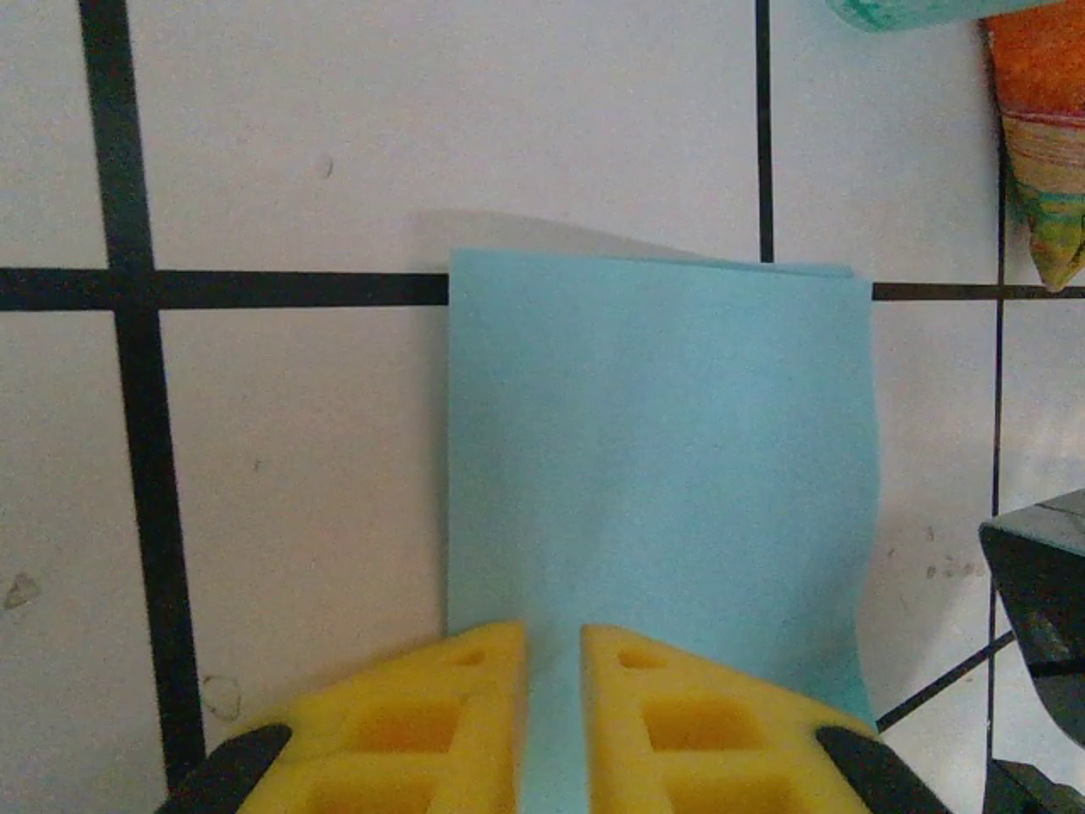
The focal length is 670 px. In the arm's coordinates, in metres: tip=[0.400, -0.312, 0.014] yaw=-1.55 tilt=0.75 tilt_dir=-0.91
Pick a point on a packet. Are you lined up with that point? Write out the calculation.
Packet: at (1038, 153)
Going straight down, the gripper lands at: (534, 646)
Offset right in the image ≈ 0.140 m
Offset up in the image ≈ 0.095 m
Image right, in the arm's axes = (cos(yaw), sin(yaw)) = (cos(-1.55), sin(-1.55)) = (0.021, -1.000)
Image up, in the arm's axes = (-sin(yaw), cos(yaw)) = (1.000, 0.021)
Move = offset right × image right + offset up × image up = 0.140 × (0.021, -1.000) + 0.095 × (1.000, 0.021) = (0.098, -0.138) m
New position = tip + move = (0.400, -0.312) + (0.098, -0.138) = (0.498, -0.450) m
Distance to move = √(0.098² + (-0.138)²) = 0.169 m
Lined up (within 0.02 m)? 0.169 ≥ 0.02, so no
